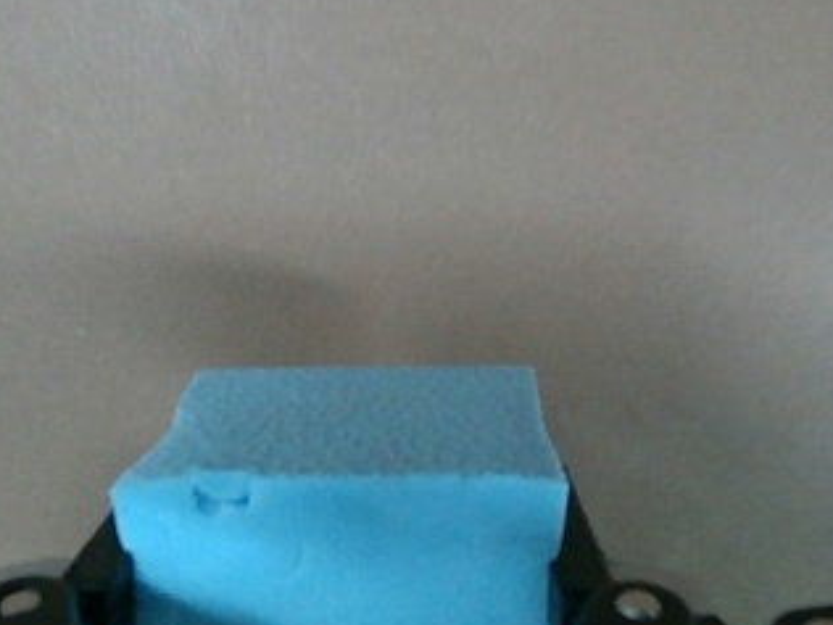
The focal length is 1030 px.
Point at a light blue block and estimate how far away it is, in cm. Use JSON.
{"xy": [344, 534], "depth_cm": 12.2}
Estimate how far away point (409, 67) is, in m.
0.227
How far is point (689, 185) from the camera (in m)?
0.232
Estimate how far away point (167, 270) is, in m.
0.225
